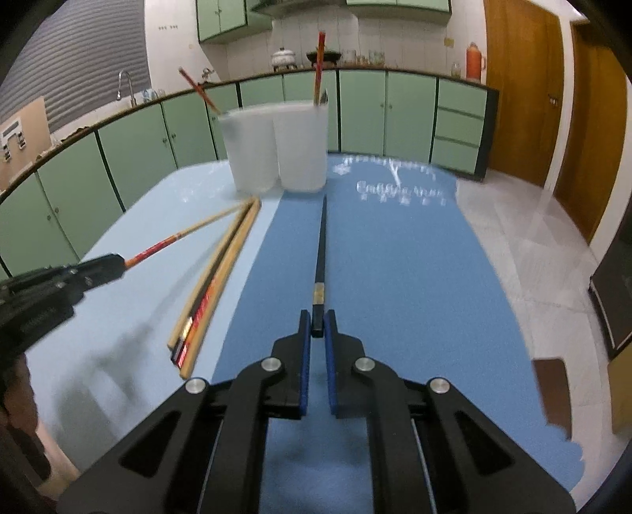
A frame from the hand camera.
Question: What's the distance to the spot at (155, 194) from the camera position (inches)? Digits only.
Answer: 15.4

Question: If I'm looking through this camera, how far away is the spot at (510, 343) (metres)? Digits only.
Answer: 0.143

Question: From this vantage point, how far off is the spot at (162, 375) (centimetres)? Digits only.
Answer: 14.0

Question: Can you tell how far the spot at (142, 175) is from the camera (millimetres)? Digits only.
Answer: 1178

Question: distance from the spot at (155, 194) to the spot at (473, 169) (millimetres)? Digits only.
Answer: 1944

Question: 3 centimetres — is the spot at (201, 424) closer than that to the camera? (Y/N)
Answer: N

